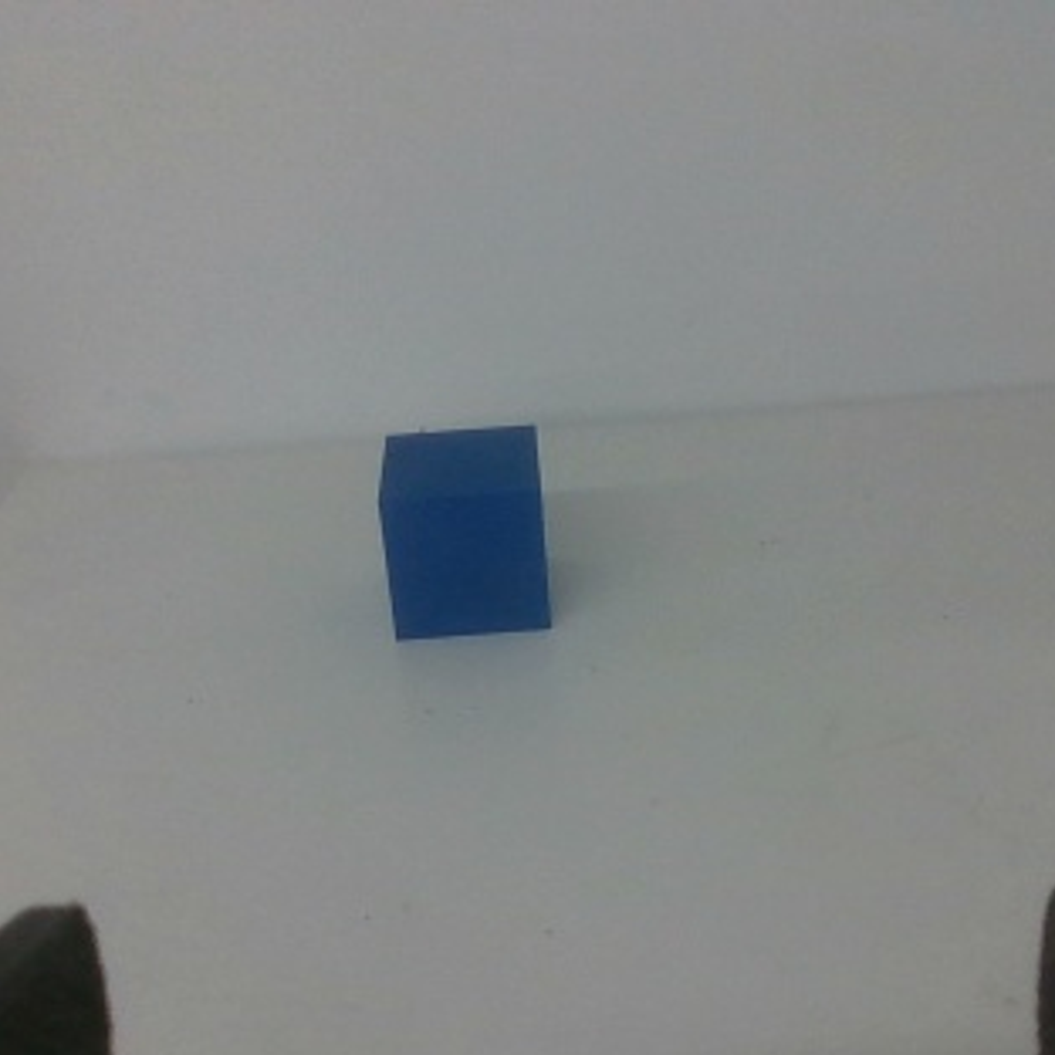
required jaw opening for the blue cube: 5.0 cm
